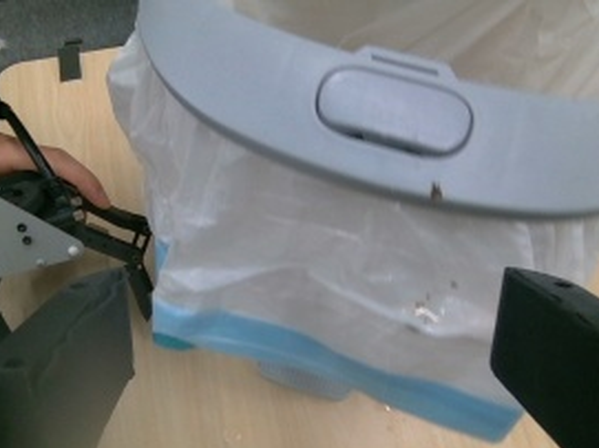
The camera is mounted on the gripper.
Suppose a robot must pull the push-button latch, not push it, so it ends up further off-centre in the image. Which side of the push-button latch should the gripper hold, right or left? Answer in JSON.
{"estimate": "right"}
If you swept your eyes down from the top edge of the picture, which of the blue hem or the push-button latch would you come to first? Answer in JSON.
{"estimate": "the push-button latch"}
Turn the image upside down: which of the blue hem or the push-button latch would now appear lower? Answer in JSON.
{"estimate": "the push-button latch"}
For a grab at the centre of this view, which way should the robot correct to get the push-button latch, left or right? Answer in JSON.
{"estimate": "right"}
